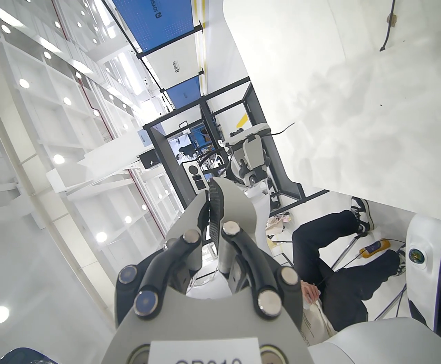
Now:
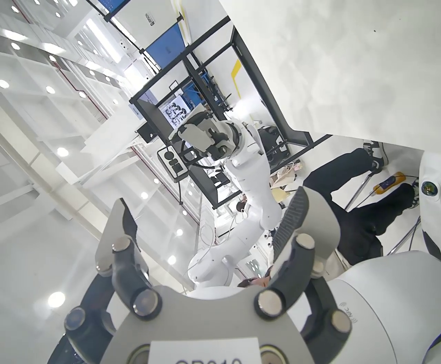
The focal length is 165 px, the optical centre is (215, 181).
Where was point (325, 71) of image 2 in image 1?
[331, 132]
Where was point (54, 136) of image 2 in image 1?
[56, 143]
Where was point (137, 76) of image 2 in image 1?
[151, 110]
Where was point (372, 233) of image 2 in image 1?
[358, 297]
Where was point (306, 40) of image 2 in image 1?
[317, 105]
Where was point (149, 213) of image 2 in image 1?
[127, 239]
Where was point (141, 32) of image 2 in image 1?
[165, 75]
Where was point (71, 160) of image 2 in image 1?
[65, 169]
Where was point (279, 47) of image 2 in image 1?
[291, 107]
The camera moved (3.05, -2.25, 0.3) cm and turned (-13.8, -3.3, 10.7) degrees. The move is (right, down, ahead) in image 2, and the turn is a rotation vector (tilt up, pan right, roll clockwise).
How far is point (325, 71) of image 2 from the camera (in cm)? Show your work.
Same point in image 1: (331, 132)
Lens distortion: too large to triangulate
Depth by eye ≈ 26.1 cm
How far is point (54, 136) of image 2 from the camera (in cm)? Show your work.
Same point in image 1: (56, 143)
Lens distortion: too large to triangulate
Depth by eye ≈ 252.4 cm
